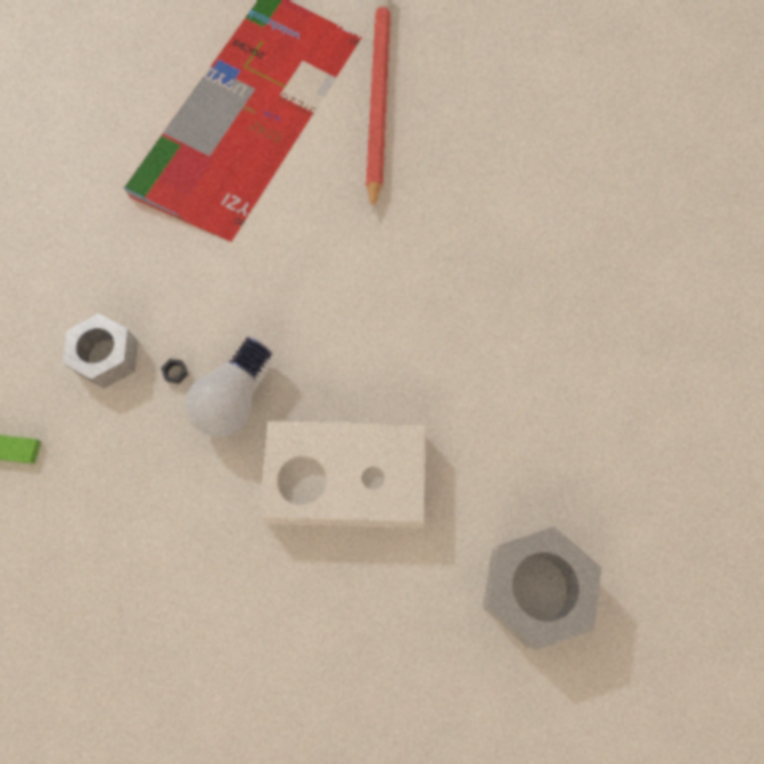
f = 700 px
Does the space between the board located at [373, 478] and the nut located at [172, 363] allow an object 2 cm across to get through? yes
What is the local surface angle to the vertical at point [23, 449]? approximately 89 degrees
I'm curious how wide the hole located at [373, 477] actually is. approximately 1 cm
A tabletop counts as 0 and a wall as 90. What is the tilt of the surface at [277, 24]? approximately 8 degrees
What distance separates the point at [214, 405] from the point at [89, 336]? approximately 7 cm
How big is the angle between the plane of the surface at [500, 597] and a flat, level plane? approximately 1 degree
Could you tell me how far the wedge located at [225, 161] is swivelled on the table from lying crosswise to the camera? approximately 64 degrees
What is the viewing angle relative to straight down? approximately 19 degrees
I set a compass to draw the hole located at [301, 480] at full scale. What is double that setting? approximately 2 cm
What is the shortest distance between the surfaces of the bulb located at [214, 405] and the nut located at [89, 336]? approximately 3 cm
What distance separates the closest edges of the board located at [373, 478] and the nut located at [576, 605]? approximately 3 cm
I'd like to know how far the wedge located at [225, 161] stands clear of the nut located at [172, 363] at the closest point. approximately 6 cm
